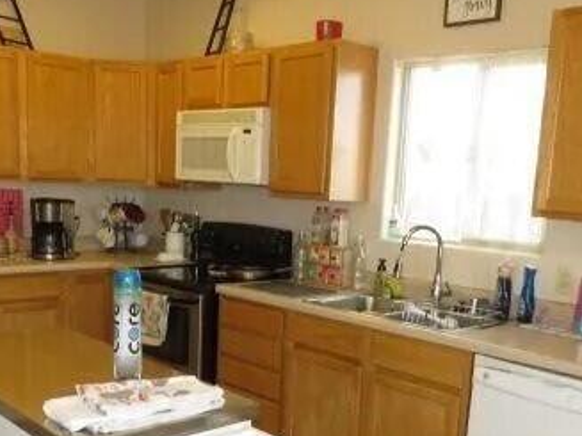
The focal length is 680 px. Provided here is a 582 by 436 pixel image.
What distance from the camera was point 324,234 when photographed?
12.4 ft

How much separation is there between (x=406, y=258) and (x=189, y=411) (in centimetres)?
215

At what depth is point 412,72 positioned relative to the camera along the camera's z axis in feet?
11.5

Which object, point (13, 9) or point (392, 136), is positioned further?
point (13, 9)

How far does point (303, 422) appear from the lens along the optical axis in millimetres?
3134

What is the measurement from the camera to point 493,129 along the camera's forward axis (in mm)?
3200

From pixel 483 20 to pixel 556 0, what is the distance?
1.10 ft

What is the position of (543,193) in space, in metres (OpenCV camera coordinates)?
(0.98, -0.09, 2.64)

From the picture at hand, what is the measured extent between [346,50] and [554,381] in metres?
1.89

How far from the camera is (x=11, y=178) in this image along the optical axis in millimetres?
4095

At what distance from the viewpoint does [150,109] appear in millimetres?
4511

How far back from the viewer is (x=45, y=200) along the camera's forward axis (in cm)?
423

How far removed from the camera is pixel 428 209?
11.3ft

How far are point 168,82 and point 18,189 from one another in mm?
1194

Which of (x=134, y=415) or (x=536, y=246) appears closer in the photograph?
(x=134, y=415)

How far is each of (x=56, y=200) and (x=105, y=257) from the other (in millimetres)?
467

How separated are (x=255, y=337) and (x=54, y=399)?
1868 millimetres

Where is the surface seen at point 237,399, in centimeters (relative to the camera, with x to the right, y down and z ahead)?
(-13, 44, 160)

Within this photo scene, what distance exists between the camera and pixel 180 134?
13.5 ft

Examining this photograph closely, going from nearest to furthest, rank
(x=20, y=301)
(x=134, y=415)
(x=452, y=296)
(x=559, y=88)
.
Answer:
(x=134, y=415)
(x=559, y=88)
(x=452, y=296)
(x=20, y=301)

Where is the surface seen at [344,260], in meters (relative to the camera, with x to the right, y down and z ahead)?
(0.28, 0.23, 3.58)

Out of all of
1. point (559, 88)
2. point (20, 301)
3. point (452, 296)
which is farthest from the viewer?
point (20, 301)
